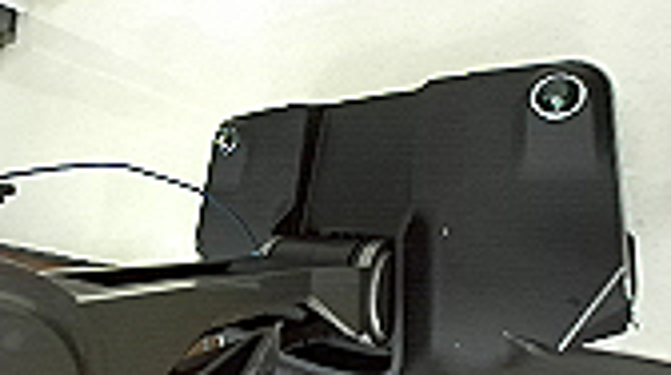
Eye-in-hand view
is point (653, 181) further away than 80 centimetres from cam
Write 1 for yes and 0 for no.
0
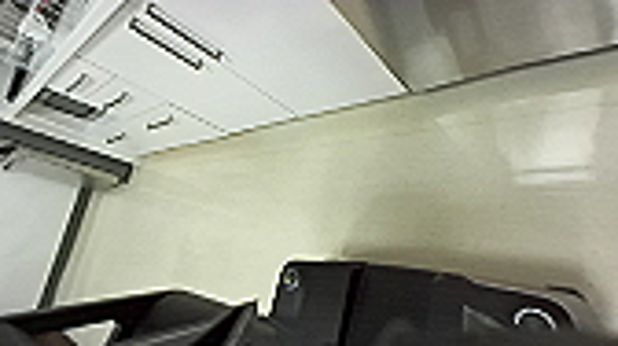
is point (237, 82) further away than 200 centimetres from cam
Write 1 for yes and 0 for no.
0
